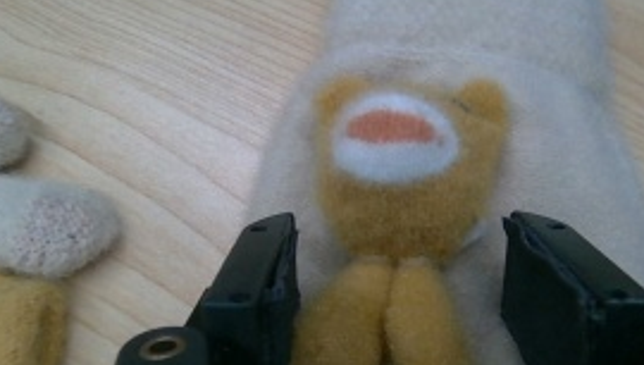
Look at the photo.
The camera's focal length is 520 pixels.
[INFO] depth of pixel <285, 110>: 5.5 in.
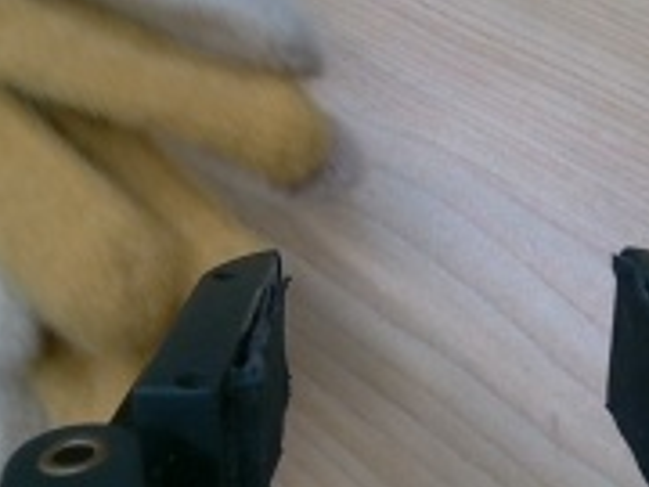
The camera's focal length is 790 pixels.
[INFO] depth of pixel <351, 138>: 8.5 in.
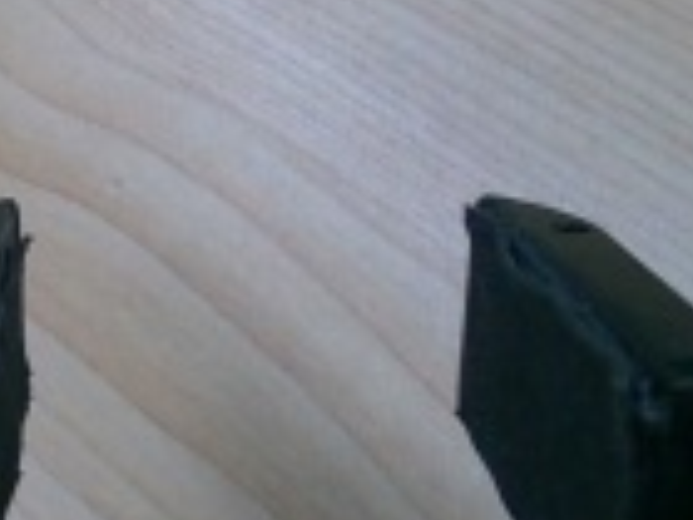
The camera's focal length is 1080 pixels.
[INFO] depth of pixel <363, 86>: 6.9 in.
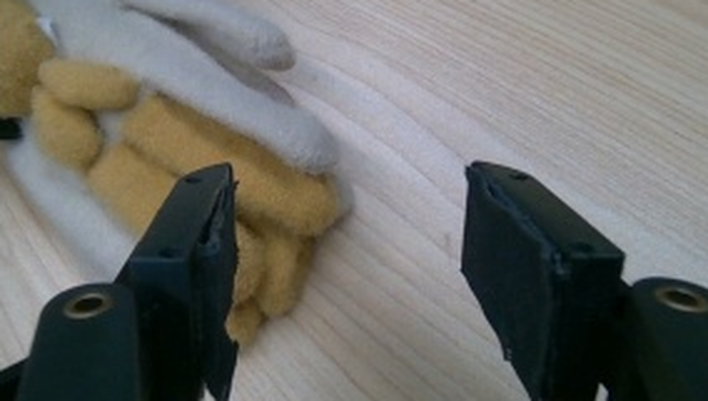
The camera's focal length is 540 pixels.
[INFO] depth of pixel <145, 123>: 6.3 in.
